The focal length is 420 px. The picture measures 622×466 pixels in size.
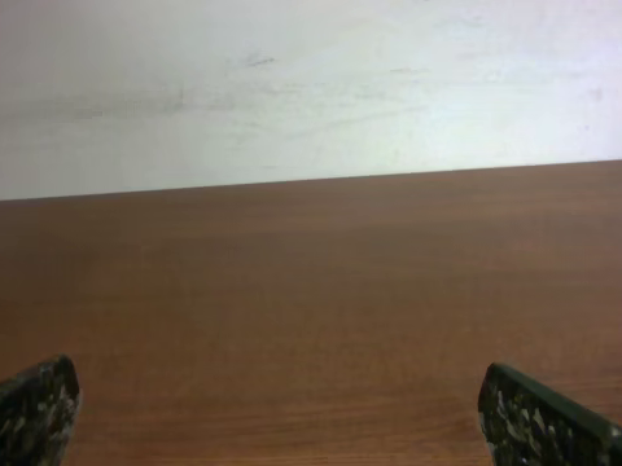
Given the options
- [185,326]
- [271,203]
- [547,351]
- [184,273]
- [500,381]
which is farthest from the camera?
[271,203]

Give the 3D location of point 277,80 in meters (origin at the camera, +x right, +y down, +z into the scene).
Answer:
(-0.044, -0.202, 0.556)

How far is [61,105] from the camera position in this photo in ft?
1.82

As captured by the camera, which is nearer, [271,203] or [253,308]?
[253,308]

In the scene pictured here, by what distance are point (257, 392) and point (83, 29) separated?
494mm

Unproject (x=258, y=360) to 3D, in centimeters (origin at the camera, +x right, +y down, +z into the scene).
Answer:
(-4.1, 10.0, 32.6)

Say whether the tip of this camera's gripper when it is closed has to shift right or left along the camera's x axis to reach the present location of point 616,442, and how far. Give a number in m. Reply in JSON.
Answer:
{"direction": "right", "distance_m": 0.052}

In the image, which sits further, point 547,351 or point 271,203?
point 271,203

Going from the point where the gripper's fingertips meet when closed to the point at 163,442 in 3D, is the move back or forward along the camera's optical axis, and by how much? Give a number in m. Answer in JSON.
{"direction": "forward", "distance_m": 0.173}

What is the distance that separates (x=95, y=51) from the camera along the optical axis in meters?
0.52

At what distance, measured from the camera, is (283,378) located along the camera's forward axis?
31.1 centimetres

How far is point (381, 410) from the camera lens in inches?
11.20

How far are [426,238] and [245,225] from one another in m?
0.21

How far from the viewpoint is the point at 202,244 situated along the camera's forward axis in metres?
0.48

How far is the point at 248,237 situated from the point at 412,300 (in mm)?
205

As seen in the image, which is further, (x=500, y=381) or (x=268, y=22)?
(x=268, y=22)

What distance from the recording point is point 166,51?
0.53 m

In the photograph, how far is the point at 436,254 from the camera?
445 millimetres

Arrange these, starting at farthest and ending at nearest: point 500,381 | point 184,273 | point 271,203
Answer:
point 271,203 > point 184,273 > point 500,381

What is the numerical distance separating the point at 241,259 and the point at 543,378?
0.951ft

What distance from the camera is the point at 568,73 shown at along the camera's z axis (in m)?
0.57

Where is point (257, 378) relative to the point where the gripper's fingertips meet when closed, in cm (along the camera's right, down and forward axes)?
(-3.4, 7.5, 21.6)

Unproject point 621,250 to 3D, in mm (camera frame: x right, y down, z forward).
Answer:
(310, 18, 436)

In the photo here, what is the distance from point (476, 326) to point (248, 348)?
187 millimetres

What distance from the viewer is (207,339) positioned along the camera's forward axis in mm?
348

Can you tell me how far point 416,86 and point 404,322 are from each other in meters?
0.35

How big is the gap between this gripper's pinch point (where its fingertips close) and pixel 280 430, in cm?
20.3
